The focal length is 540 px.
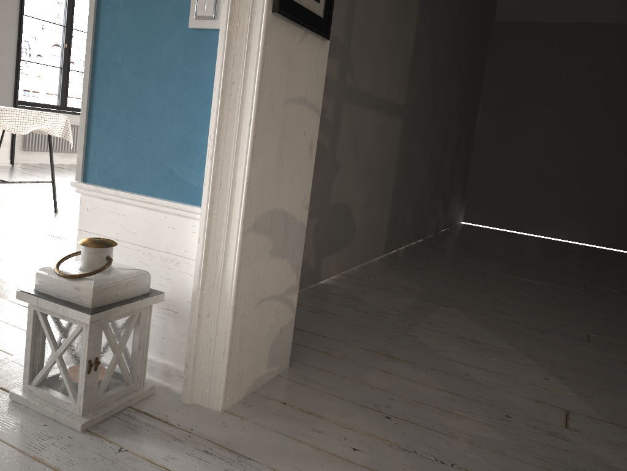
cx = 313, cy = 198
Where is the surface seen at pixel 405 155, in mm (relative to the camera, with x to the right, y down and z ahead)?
(749, -348, 4400)

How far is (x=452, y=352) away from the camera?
2361 mm

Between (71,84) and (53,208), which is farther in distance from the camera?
(71,84)

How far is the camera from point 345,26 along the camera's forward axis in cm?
300

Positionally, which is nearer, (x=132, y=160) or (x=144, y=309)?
(x=144, y=309)

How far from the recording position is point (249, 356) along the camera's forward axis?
1721 millimetres

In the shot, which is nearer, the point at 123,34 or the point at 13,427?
the point at 13,427

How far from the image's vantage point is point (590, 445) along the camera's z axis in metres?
1.71

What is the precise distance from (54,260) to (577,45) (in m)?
6.21

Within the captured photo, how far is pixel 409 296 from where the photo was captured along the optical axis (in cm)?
319

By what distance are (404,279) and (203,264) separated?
2.23 meters

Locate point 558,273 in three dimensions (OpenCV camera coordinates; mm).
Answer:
(2016, 621, 4465)

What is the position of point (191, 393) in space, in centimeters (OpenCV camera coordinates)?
(-37, 59, 164)

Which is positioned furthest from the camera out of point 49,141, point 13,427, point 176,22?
point 49,141

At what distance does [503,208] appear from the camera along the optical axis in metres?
6.99

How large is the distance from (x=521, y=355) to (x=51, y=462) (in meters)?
1.94

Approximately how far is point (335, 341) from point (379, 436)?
737mm

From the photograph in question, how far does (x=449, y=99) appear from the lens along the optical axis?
17.8ft

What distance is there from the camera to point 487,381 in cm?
210

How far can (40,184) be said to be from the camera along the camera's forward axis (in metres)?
5.79

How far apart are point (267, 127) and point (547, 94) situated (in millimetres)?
6032

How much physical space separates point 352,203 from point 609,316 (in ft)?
5.62

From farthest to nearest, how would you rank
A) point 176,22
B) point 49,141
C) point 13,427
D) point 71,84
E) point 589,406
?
point 71,84 → point 49,141 → point 589,406 → point 176,22 → point 13,427
